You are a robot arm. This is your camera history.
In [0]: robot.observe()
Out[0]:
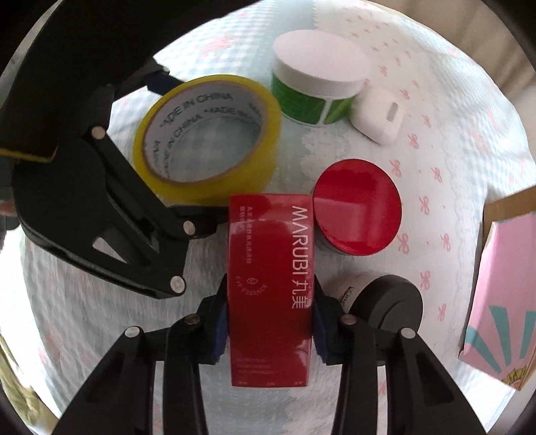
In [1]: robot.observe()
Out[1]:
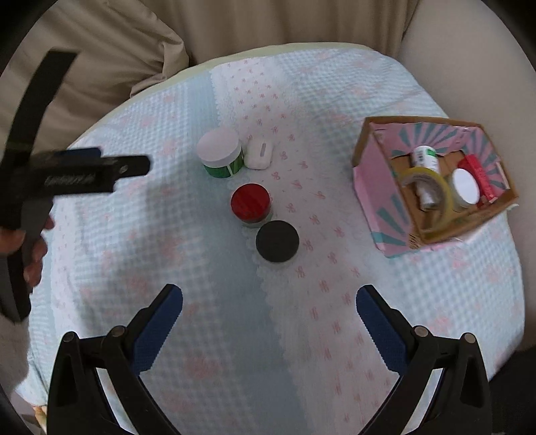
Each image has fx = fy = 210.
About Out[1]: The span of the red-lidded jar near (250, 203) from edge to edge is 53 millimeters.
